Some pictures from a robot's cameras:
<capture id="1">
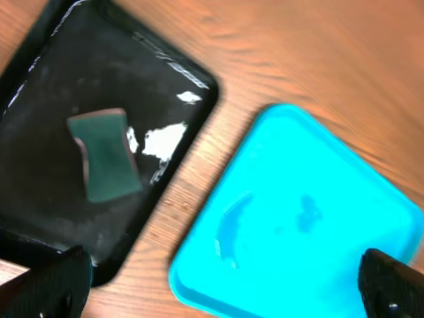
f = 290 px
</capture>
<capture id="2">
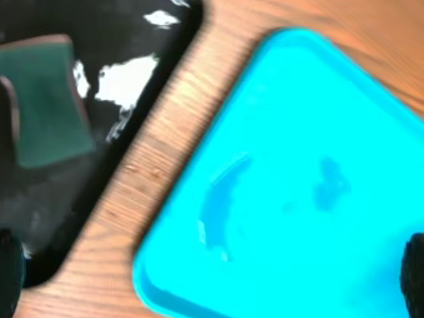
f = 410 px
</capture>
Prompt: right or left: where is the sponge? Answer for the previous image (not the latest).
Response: left

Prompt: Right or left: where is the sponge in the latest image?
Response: left

